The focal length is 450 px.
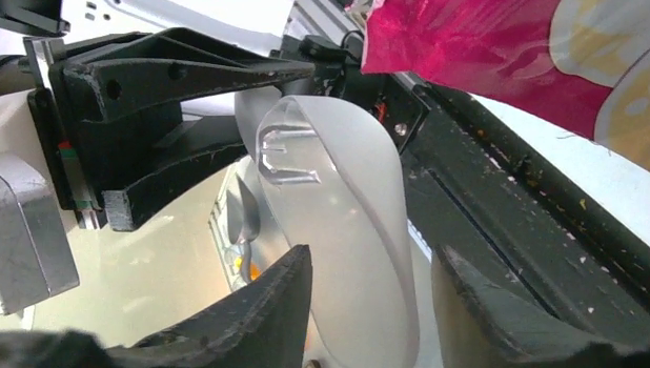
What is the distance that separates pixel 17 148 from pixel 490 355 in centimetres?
17.3

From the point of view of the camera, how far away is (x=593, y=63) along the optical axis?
9.6 centimetres

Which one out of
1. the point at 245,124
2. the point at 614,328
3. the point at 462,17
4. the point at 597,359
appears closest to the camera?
the point at 597,359

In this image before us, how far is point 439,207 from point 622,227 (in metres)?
0.180

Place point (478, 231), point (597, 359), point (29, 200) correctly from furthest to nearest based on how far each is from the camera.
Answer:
point (478, 231) > point (29, 200) > point (597, 359)

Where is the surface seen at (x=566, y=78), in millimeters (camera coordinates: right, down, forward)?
(56, -25, 100)

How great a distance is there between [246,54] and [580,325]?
314 mm

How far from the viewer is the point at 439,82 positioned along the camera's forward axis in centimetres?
10.0

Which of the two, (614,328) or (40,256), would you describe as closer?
(40,256)

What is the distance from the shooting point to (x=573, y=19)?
0.082 meters

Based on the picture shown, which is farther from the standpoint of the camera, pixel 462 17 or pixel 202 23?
pixel 202 23

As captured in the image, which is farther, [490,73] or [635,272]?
[635,272]

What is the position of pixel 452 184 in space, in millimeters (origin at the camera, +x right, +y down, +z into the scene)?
(132, 1, 457)

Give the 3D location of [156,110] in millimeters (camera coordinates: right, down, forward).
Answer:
(-84, -36, 238)

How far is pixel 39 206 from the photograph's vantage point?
0.471 feet

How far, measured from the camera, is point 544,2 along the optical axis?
0.079 m

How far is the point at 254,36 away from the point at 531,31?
423 millimetres

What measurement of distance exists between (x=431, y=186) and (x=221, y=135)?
28.5 cm

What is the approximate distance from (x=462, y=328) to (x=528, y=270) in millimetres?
318

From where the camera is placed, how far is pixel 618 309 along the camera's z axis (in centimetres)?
30.9

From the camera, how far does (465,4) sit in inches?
3.20

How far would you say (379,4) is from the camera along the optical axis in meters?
0.083

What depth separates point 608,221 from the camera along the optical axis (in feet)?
1.089
